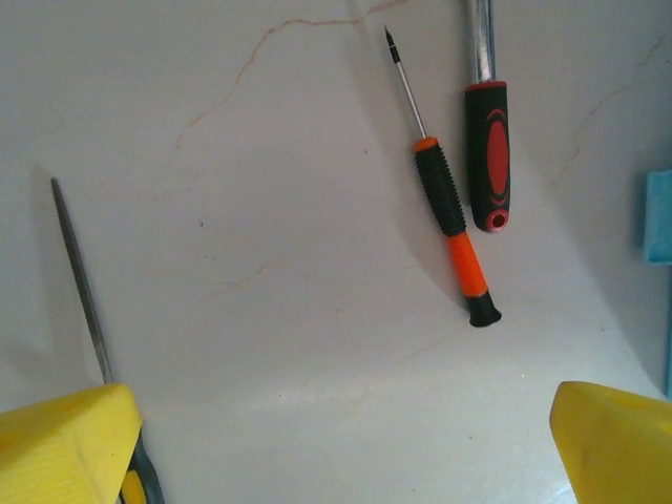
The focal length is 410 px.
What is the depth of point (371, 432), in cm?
21.6
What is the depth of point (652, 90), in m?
0.204
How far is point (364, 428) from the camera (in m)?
0.215
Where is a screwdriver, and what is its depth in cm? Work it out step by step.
Pixel: (431, 160)
Edges: (421, 182), (450, 171)
Apparent span = sqrt((450 - 421)^2 + (182 - 171)^2) = 31 px
Real span ≈ 1.4 cm
Distance = focal length * real span / apparent span = 410 * 1.4 / 31 = 18.5 cm
